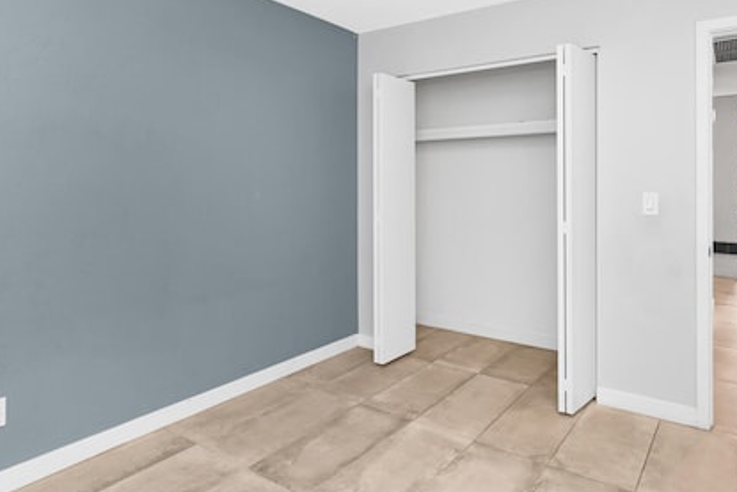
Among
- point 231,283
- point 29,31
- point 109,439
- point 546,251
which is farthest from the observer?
point 546,251

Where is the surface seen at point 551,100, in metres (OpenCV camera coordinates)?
(1.44, -1.15, 3.71)

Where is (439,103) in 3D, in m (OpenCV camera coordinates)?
(0.65, -1.28, 4.32)

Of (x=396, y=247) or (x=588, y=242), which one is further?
(x=396, y=247)

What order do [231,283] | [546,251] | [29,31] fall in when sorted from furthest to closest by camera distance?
[546,251] > [231,283] > [29,31]

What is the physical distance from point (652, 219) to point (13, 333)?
3.26 m

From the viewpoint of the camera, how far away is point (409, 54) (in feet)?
12.2

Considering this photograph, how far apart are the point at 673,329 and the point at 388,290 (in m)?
1.85

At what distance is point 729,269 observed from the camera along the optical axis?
6861mm

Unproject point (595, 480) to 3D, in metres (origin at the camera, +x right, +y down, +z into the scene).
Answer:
(1.03, 1.04, 2.27)

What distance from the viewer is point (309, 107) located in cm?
363

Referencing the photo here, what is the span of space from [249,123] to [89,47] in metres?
0.99

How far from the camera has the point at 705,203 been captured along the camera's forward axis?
2.59m

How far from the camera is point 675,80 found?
2.59 m

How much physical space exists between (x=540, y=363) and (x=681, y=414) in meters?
1.06

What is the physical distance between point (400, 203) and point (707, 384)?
2.23 metres

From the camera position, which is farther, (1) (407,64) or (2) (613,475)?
(1) (407,64)

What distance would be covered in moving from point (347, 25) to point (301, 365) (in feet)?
8.52

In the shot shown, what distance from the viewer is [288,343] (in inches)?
143

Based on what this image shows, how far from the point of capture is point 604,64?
2.82m

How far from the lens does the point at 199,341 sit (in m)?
3.08

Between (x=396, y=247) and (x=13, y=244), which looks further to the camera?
(x=396, y=247)

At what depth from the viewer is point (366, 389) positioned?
333cm
